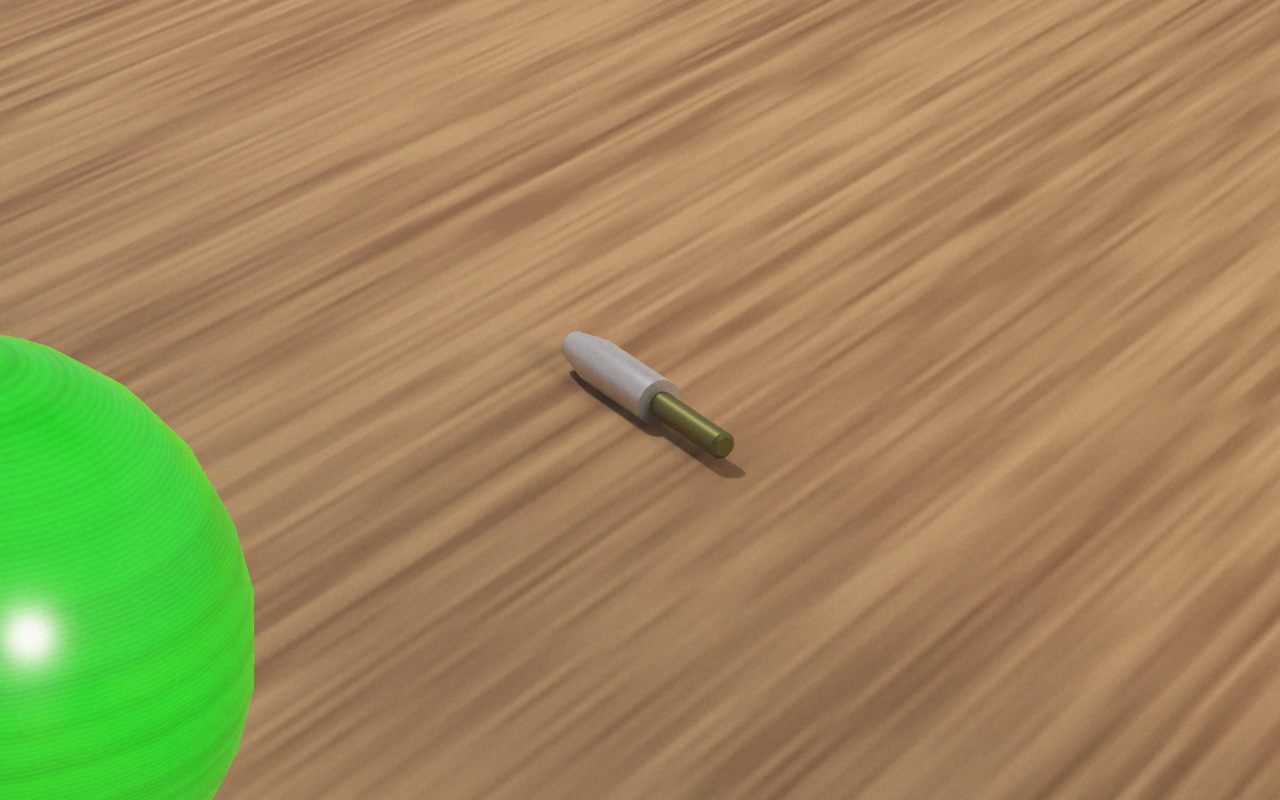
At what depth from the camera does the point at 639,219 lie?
1.983 ft

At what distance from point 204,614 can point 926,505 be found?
159 millimetres

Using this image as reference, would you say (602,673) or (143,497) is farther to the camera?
(602,673)

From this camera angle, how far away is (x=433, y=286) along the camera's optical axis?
1.881 ft

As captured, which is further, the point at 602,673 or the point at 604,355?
the point at 604,355

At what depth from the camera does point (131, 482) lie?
36.4cm

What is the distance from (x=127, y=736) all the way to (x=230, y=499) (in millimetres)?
140

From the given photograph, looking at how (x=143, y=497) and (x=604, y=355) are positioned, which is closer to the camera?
(x=143, y=497)

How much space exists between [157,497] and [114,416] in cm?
1.0

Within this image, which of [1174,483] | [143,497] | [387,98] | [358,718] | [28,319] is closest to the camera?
[143,497]

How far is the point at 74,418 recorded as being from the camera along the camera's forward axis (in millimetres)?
365

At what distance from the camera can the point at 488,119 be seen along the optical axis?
0.651 meters

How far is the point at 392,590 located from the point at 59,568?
0.121m

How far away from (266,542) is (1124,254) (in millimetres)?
177

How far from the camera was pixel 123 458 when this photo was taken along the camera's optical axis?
365 mm

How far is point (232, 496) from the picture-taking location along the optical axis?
0.497 m

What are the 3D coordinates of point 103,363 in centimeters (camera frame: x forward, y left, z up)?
(54.0, 8.1, 0.5)

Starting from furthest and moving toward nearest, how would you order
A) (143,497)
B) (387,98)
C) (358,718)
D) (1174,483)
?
(387,98), (1174,483), (358,718), (143,497)

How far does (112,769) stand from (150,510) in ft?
0.087

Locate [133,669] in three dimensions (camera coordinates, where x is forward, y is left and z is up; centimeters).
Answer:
(35.8, 5.0, -2.7)

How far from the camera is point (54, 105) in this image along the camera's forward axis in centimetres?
65.1

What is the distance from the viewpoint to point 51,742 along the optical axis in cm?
35.3

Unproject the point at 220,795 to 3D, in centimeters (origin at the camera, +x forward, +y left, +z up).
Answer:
(42.0, 4.9, -4.6)
